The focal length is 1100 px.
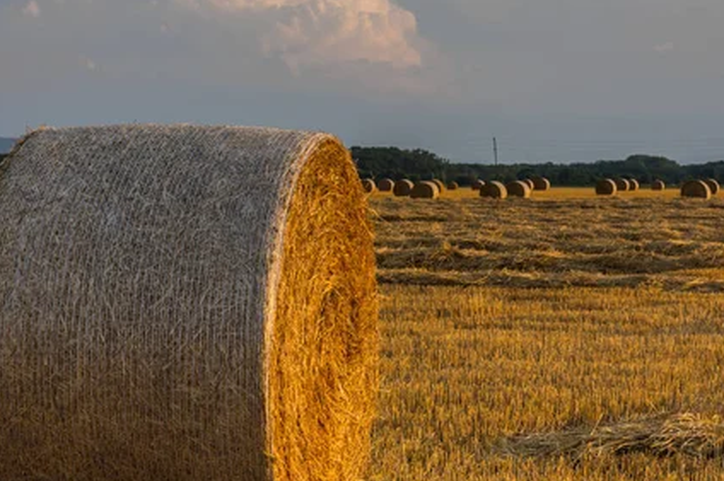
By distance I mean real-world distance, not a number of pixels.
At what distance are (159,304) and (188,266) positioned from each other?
215 millimetres

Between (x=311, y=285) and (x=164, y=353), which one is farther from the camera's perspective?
(x=311, y=285)

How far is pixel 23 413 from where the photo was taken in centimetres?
529

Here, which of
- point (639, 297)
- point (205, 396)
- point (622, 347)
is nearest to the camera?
point (205, 396)

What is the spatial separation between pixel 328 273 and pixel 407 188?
40572 millimetres

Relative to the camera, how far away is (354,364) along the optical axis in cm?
683

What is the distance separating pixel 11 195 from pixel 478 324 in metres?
7.36

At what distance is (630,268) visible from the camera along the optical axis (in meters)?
17.5

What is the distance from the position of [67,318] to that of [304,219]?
53.1 inches

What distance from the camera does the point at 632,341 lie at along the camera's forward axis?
10.7 meters

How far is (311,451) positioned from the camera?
229 inches

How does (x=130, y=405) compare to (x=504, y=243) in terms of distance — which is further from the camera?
(x=504, y=243)

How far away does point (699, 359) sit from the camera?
9.89m

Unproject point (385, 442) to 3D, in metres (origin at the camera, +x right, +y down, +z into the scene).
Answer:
(0.15, 1.30, 7.07)

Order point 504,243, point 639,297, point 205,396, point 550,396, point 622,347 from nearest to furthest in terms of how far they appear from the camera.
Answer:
point 205,396 → point 550,396 → point 622,347 → point 639,297 → point 504,243

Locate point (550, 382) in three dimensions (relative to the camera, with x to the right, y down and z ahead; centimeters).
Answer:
(152, 115, 880)

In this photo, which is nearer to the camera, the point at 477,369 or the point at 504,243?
the point at 477,369

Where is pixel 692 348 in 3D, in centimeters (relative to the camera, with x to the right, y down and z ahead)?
(317, 104, 1041)

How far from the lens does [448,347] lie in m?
10.4

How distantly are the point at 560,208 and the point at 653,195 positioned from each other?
12864mm

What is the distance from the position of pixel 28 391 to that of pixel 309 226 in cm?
169

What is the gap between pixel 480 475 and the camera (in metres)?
6.18

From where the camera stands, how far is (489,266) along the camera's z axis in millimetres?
17601
